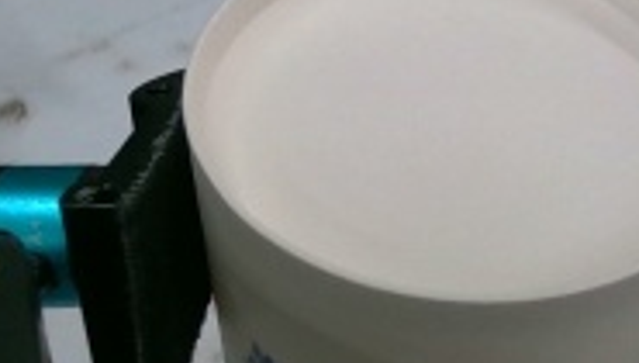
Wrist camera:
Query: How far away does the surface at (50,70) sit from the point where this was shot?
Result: 49.3 cm
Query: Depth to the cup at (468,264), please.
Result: 7.1 cm
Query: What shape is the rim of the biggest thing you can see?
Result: The rim is round.
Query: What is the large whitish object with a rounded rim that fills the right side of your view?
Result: A cup, seen from above
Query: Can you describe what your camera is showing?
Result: A whitish cup fills most of the view, with a black gripper part and a shiny teal piece beside it on the left, and a pale, marbled surface behind.
